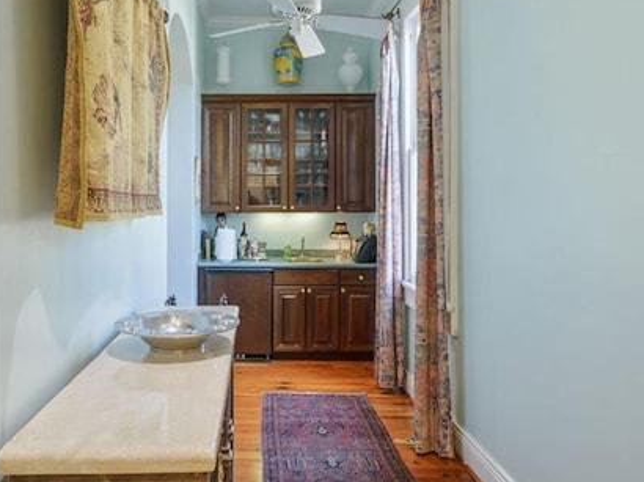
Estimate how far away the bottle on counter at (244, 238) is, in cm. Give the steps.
Edges: (245, 221), (243, 259)
Physical span ≈ 35.4 cm
Apparent span = √((245 − 243)² + (259 − 221)²) = 38 px
Focal length ≈ 540 px
Depth = focal length × physical span / apparent span = 540 × 35.4 / 38 = 503.1 cm
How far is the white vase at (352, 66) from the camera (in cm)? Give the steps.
Edges: (351, 46), (348, 91)
Physical span ≈ 40.7 cm
Apparent span = √((351 − 348)² + (91 − 46)²) = 45 px
Depth = focal length × physical span / apparent span = 540 × 40.7 / 45 = 488.4 cm
